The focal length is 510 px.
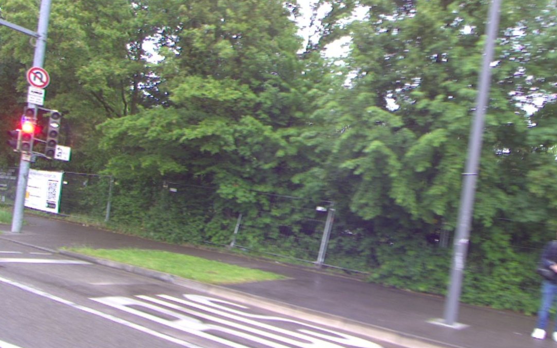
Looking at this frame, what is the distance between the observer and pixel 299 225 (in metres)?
16.9

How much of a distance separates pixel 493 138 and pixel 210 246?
10172mm

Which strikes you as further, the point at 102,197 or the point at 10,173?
the point at 10,173

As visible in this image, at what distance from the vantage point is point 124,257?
1252 centimetres

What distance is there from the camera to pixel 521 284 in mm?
11266

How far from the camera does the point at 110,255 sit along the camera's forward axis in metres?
12.8

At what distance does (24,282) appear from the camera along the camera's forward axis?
27.7 ft

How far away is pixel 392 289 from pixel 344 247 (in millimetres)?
2273

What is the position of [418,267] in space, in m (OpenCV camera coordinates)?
(3.48, 2.22, 12.23)

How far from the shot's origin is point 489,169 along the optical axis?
11.0 m

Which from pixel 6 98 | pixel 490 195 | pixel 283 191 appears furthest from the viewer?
pixel 6 98

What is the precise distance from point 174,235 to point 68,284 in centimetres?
878

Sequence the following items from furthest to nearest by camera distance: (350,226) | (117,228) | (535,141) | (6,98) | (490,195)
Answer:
(6,98) → (117,228) → (350,226) → (490,195) → (535,141)

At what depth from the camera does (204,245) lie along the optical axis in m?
17.3

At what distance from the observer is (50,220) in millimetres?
22436

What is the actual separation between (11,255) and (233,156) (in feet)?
22.5

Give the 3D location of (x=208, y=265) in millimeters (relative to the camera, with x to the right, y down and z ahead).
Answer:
(-1720, 2197, 12682)

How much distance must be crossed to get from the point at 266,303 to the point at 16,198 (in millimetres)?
20714

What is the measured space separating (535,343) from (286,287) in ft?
16.1

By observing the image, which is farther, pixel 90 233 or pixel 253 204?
pixel 90 233

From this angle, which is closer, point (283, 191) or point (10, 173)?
point (283, 191)

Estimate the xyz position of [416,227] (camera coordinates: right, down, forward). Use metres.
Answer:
(3.55, 1.31, 12.68)

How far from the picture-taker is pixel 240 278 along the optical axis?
10.8 metres
